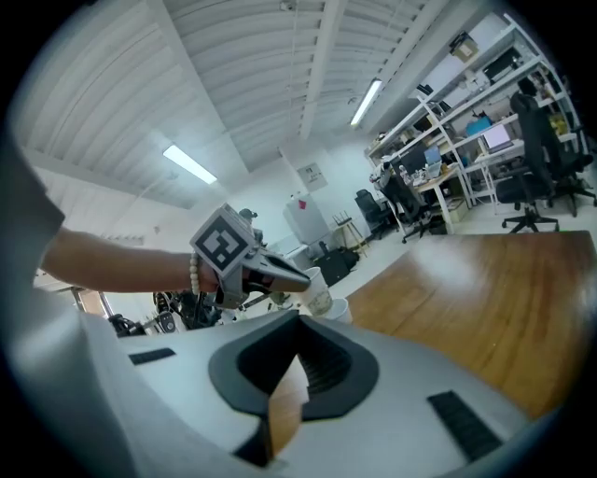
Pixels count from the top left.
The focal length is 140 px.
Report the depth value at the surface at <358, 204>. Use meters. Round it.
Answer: 2.99
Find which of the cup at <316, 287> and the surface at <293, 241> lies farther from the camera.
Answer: surface at <293, 241>
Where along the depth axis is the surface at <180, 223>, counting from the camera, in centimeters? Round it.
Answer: 286
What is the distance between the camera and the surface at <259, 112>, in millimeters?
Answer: 1771
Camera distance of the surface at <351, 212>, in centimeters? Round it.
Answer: 298
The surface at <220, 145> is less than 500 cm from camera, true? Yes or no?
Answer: Yes.
